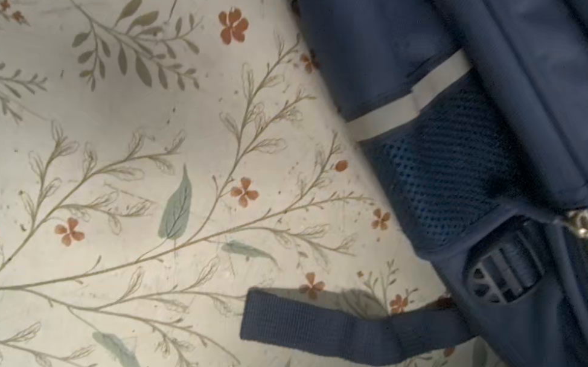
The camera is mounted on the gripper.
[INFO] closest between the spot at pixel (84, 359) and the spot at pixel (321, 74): The spot at pixel (84, 359).
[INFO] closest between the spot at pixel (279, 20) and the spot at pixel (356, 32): The spot at pixel (356, 32).
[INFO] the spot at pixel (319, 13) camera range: 0.195 metres.
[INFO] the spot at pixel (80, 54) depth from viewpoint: 0.180 metres.
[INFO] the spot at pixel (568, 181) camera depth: 0.189 metres.
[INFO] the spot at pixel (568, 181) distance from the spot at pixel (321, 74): 0.121 metres.
